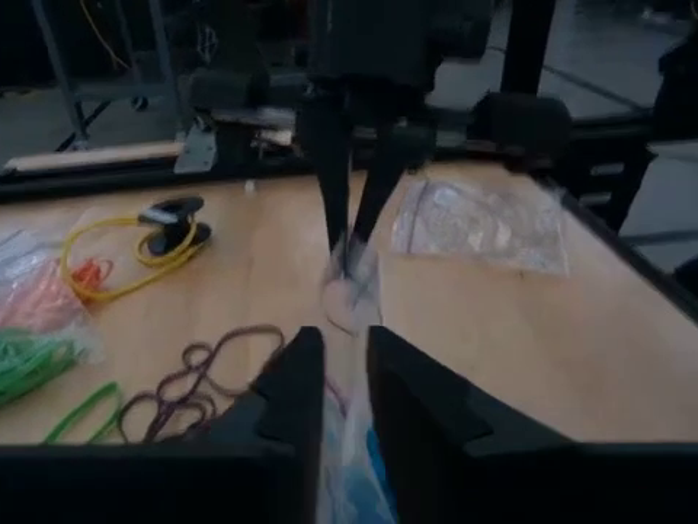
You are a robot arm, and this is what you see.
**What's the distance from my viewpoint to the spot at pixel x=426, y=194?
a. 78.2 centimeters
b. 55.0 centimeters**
b.

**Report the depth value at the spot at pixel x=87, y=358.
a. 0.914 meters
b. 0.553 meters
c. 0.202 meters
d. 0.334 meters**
d.

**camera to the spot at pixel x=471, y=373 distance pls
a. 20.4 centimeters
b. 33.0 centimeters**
b.

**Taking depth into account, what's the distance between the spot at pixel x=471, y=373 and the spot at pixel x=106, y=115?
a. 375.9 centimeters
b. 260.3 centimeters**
a.

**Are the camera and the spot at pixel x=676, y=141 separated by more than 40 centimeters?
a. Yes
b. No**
a.

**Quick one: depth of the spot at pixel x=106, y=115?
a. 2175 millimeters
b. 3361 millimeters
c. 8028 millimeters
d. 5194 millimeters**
b.

